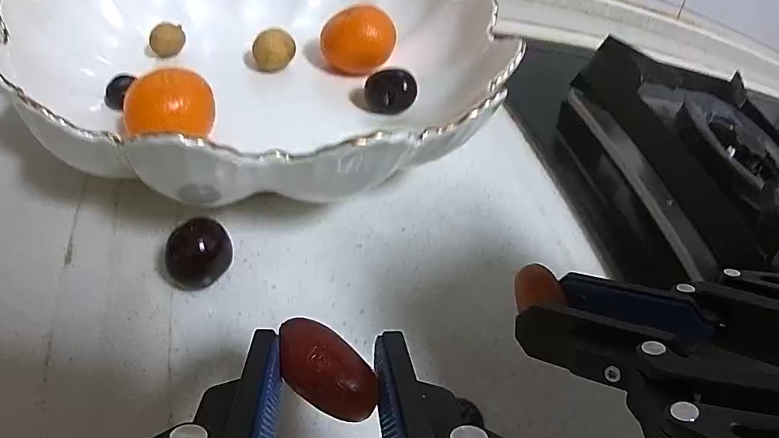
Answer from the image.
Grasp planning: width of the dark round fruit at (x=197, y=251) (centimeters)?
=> 2.7 cm
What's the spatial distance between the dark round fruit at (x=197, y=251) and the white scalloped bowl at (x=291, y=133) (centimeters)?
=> Roughly 9.9 cm in a straight line.
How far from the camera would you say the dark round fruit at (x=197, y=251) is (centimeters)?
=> Close to 18.1 cm.
